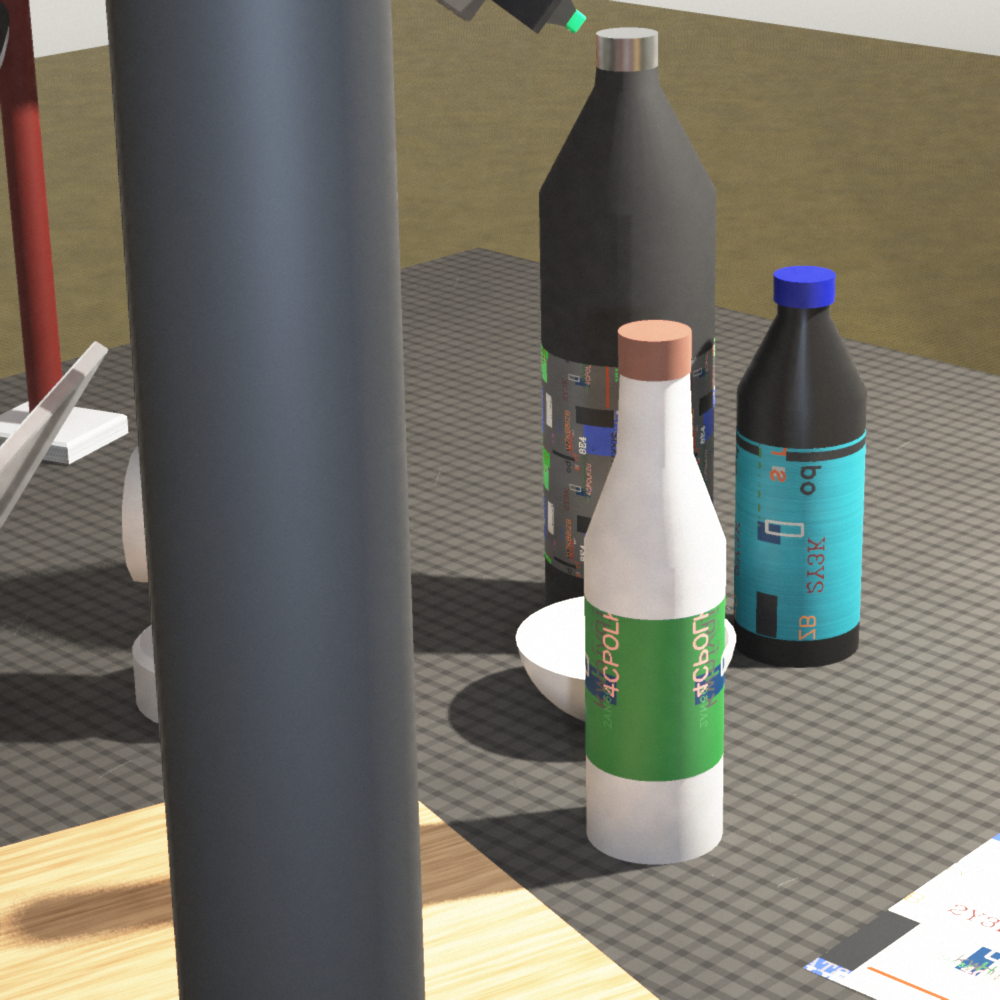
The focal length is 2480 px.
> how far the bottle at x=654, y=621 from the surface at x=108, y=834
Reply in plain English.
Somewhere around 26.9 centimeters.
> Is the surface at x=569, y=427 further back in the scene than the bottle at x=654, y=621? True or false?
True.
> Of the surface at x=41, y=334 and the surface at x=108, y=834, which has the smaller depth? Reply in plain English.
The surface at x=108, y=834 is nearer the lens.
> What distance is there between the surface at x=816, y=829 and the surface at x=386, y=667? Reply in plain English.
About 59.4 centimeters apart.
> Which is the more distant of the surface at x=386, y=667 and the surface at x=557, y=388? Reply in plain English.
The surface at x=557, y=388, I'd say.
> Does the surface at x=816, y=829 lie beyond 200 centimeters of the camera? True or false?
False.
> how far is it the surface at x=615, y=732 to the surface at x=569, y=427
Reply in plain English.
23.3 centimeters or so.
